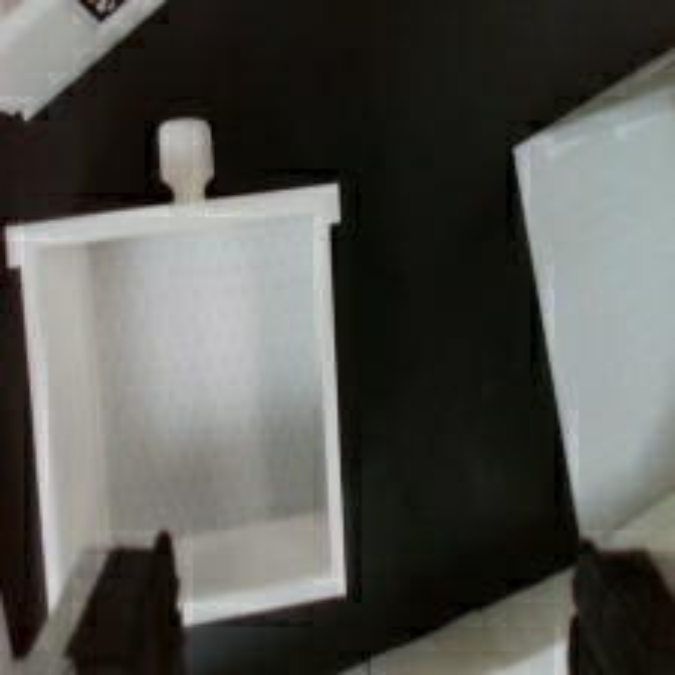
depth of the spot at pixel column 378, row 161 The depth is 0.210 m.
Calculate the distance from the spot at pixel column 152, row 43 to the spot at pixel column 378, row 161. My estimate is 0.099 m.
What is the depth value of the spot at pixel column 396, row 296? Roughly 0.214 m.
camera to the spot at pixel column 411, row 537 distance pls The depth is 0.221 m.
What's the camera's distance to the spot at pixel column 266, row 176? The camera is 0.206 m from the spot at pixel column 266, row 176.
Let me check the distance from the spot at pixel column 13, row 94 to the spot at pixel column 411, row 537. Approximately 0.194 m.
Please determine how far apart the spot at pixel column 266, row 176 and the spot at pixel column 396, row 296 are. I'd say 0.065 m.
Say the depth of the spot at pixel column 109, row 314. Roughly 0.204 m from the viewpoint.
